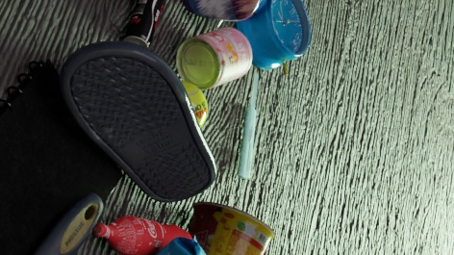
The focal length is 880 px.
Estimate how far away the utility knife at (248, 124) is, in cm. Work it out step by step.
Edges: (254, 69), (244, 179)
Physical size parallel to the image plane ≈ 14.7 cm
Apparent size = √((254 - 244)² + (179 - 69)²) = 110 px
Depth = focal length · physical size / apparent size = 880 · 14.7 / 110 = 117.6 cm
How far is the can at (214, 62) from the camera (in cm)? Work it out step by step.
Edges: (177, 70), (250, 46)
Physical size parallel to the image plane ≈ 9.5 cm
Apparent size = √((250 - 177)² + (70 - 46)²) = 77 px
Depth = focal length · physical size / apparent size = 880 · 9.5 / 77 = 108.6 cm
